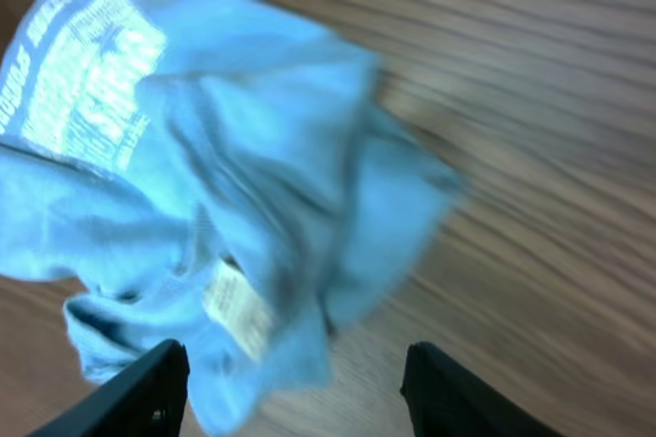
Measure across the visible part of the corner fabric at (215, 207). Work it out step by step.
Real span ≈ 20.5 cm
Edge pixels: (1, 65), (371, 310)
Span in pixels = √((371 − 1)² + (310 − 65)²) = 444 px
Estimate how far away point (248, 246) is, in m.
0.133
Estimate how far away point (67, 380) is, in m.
0.272
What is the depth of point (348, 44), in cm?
14.0
